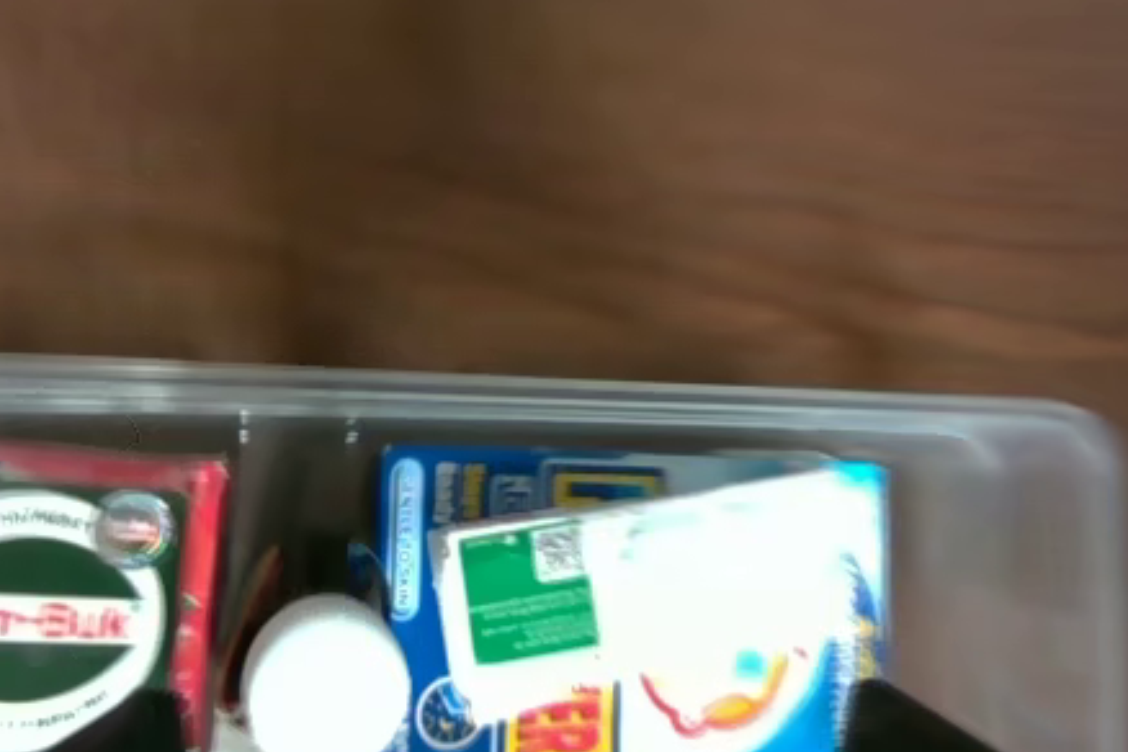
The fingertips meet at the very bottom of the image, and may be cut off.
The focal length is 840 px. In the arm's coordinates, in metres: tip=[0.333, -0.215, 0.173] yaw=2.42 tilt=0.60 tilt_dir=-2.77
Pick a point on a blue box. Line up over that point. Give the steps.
Blue box: at (415, 524)
Where the gripper would land: (386, 634)
Offset right in the image ≈ 0.022 m
Offset up in the image ≈ 0.018 m
Image right, in the arm's axes = (cos(yaw), sin(yaw)) = (cos(2.42), sin(2.42)) = (-0.751, 0.661)
Image up, in the arm's axes = (-sin(yaw), cos(yaw)) = (-0.661, -0.751)
Move = offset right · image right + offset up · image up = 0.022 · (-0.751, 0.661) + 0.018 · (-0.661, -0.751) = (-0.028, 0.001) m
New position = tip + move = (0.333, -0.215) + (-0.028, 0.001) = (0.305, -0.214) m
Length of the move = √((-0.028)² + 0.001²) = 0.028 m
Lined up to begin with (within 0.02 m)? 0.028 ≥ 0.02, so no
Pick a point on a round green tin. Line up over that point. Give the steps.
Round green tin: at (19, 621)
Where the gripper would land: (386, 634)
Offset right in the image ≈ -0.072 m
Offset up in the image ≈ -0.002 m
Image right, in the arm's axes = (cos(yaw), sin(yaw)) = (cos(2.42), sin(2.42)) = (-0.751, 0.661)
Image up, in the arm's axes = (-sin(yaw), cos(yaw)) = (-0.661, -0.751)
Move = offset right · image right + offset up · image up = -0.072 · (-0.751, 0.661) + (-0.002) · (-0.661, -0.751) = (0.055, -0.046) m
New position = tip + move = (0.333, -0.215) + (0.055, -0.046) = (0.388, -0.261) m
Length of the move = √(0.055² + (-0.046)²) = 0.072 m
Lined up to begin with (within 0.02 m)? 0.072 ≥ 0.02, so no
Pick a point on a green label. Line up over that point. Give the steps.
Green label: at (511, 609)
Where the gripper would land: (386, 634)
Offset right in the image ≈ 0.042 m
Offset up in the image ≈ -0.003 m
Image right, in the arm's axes = (cos(yaw), sin(yaw)) = (cos(2.42), sin(2.42)) = (-0.751, 0.661)
Image up, in the arm's axes = (-sin(yaw), cos(yaw)) = (-0.661, -0.751)
Move = offset right · image right + offset up · image up = 0.042 · (-0.751, 0.661) + (-0.003) · (-0.661, -0.751) = (-0.030, 0.030) m
New position = tip + move = (0.333, -0.215) + (-0.030, 0.030) = (0.303, -0.185) m
Length of the move = √((-0.030)² + 0.030²) = 0.042 m
Lined up to begin with (within 0.02 m)? 0.042 ≥ 0.02, so no
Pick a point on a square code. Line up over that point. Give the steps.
Square code: at (557, 552)
Where the gripper would land: (386, 634)
Offset right in the image ≈ 0.054 m
Offset up in the image ≈ 0.011 m
Image right, in the arm's axes = (cos(yaw), sin(yaw)) = (cos(2.42), sin(2.42)) = (-0.751, 0.661)
Image up, in the arm's axes = (-sin(yaw), cos(yaw)) = (-0.661, -0.751)
Move = offset right · image right + offset up · image up = 0.054 · (-0.751, 0.661) + 0.011 · (-0.661, -0.751) = (-0.048, 0.027) m
New position = tip + move = (0.333, -0.215) + (-0.048, 0.027) = (0.285, -0.188) m
Length of the move = √((-0.048)² + 0.027²) = 0.055 m
Lined up to begin with (within 0.02 m)? 0.055 ≥ 0.02, so no
